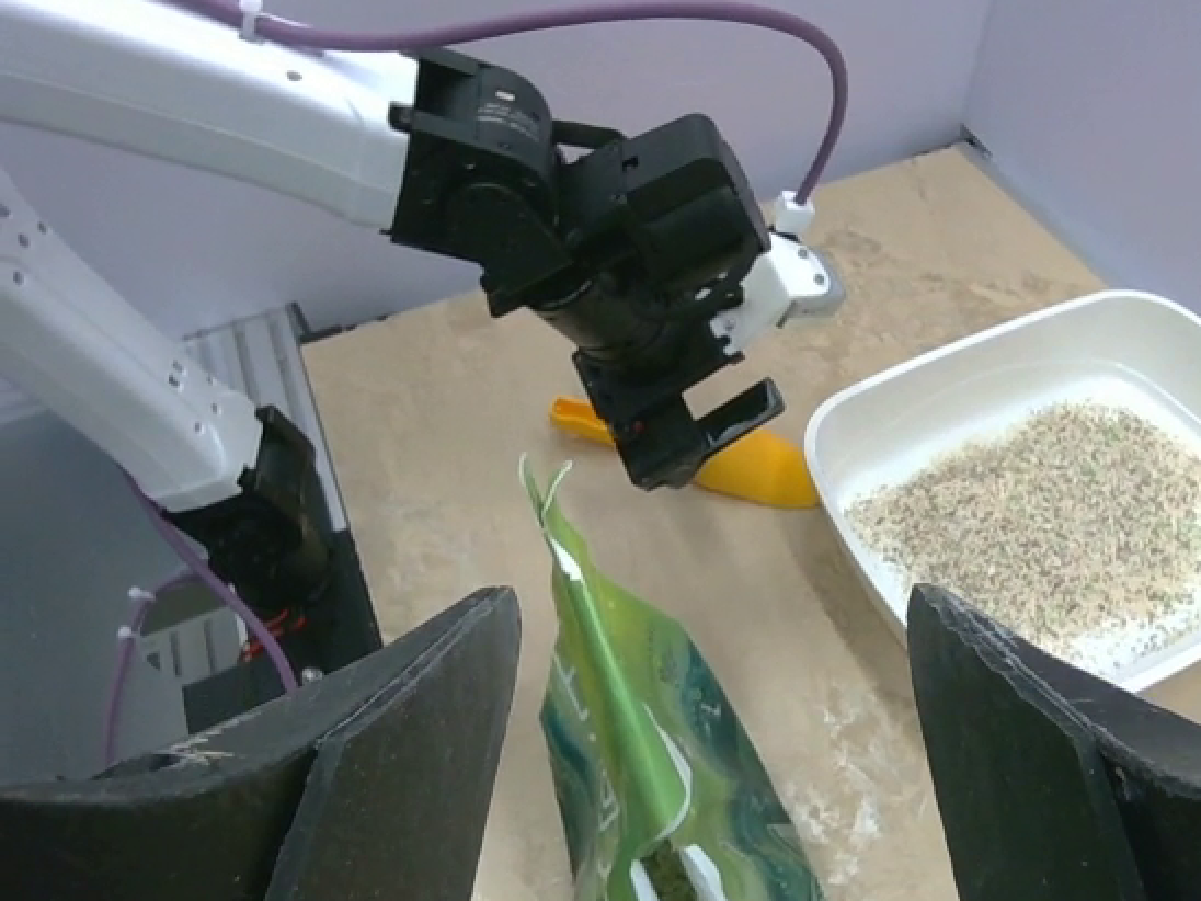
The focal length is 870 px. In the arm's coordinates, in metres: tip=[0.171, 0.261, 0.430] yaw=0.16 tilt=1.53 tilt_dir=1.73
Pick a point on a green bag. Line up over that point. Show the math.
Green bag: at (698, 897)
Going straight down, the gripper lands at: (717, 881)
Gap right in the picture ≈ -0.006 m
Gap up in the picture ≈ -0.005 m
Picture right, in the arm's axes = (cos(yaw), sin(yaw)) = (cos(0.16), sin(0.16)) = (0.987, 0.159)
Picture up, in the arm's axes = (-sin(yaw), cos(yaw)) = (-0.159, 0.987)
Move = gap right × picture right + gap up × picture up = -0.006 × (0.987, 0.159) + (-0.005) × (-0.159, 0.987) = (-0.005, -0.006) m
Goal = tip + move = (0.171, 0.261) + (-0.005, -0.006) = (0.166, 0.255) m
Length of the move = √((-0.005)² + (-0.006)²) = 0.008 m
Already lined up (within 0.02 m)? 0.008 < 0.02, so yes
